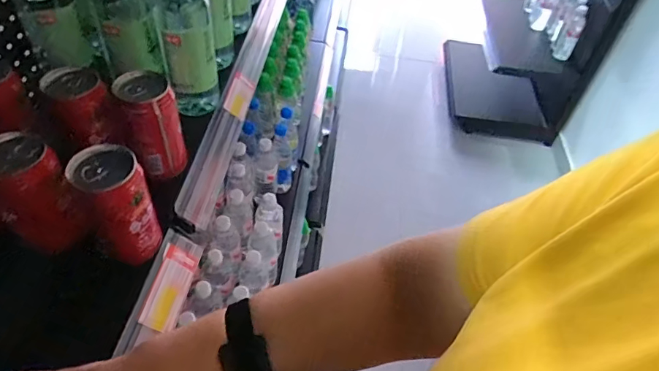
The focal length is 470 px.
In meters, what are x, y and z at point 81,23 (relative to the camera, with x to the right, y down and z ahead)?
(-0.319, -0.208, 0.600)

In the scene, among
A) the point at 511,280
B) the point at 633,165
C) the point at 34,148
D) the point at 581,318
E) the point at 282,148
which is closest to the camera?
the point at 581,318

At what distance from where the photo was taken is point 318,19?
2055 mm

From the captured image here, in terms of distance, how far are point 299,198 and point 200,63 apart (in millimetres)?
986

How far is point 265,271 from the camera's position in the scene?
1028 mm

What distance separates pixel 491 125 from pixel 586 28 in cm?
49.4

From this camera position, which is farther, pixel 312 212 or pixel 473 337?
pixel 312 212

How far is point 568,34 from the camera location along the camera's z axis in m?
1.71

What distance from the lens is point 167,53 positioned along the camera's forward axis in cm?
58.5

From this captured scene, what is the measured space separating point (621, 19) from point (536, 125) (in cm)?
48.9

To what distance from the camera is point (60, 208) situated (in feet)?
1.48

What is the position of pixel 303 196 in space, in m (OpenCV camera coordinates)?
(-0.089, 0.036, 1.600)

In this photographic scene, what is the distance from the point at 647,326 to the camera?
0.633 ft

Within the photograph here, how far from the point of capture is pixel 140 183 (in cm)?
44.3

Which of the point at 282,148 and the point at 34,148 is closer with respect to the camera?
the point at 34,148

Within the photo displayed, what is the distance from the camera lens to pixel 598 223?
0.768ft

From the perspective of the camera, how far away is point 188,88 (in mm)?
622

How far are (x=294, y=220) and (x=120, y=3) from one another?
3.407 feet

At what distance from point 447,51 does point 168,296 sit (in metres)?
1.94

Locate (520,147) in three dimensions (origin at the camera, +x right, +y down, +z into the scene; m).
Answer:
(0.842, -0.169, 2.055)

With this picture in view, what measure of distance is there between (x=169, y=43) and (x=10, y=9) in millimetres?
193

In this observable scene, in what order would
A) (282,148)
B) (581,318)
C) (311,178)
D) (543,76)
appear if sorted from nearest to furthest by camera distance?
(581,318) → (282,148) → (311,178) → (543,76)

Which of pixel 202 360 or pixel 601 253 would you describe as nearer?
pixel 601 253
